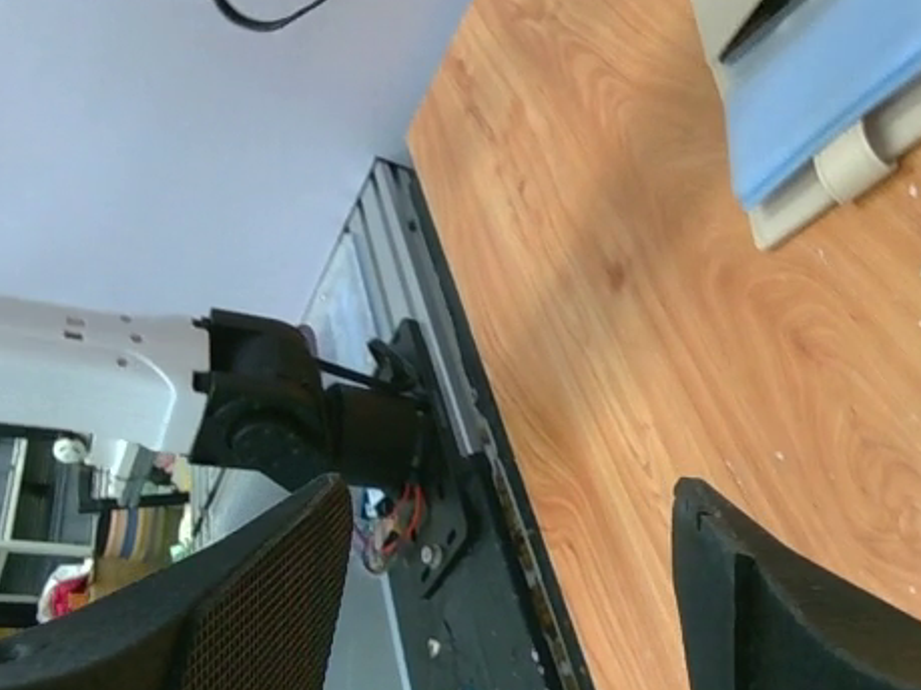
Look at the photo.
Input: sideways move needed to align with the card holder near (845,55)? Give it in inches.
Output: 4.4 to the right
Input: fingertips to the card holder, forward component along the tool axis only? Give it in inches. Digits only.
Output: 8.1
